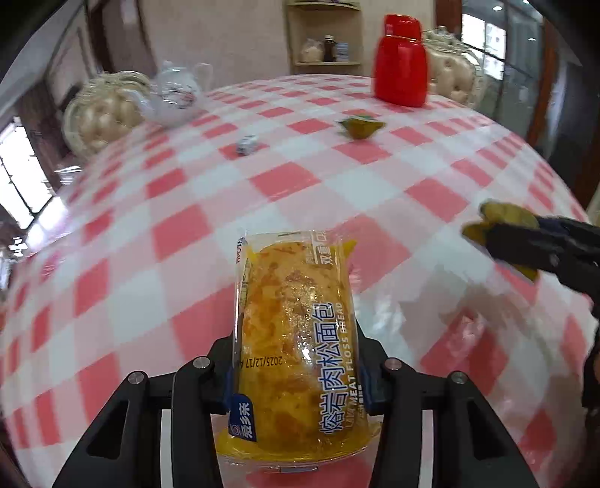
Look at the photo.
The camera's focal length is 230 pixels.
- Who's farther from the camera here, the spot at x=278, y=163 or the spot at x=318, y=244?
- The spot at x=278, y=163
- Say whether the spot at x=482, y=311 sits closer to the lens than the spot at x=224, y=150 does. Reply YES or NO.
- YES
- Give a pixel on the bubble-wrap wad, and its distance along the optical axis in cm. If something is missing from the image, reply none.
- none
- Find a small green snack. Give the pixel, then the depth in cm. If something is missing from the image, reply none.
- x=359, y=125, 25.0cm
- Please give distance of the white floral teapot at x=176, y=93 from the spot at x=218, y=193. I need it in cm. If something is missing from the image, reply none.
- Approximately 34.9cm
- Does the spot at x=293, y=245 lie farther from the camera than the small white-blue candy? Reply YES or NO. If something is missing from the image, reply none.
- NO
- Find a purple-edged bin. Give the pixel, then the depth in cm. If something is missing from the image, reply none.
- none
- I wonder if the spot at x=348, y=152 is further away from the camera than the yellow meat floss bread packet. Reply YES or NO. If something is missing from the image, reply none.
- YES
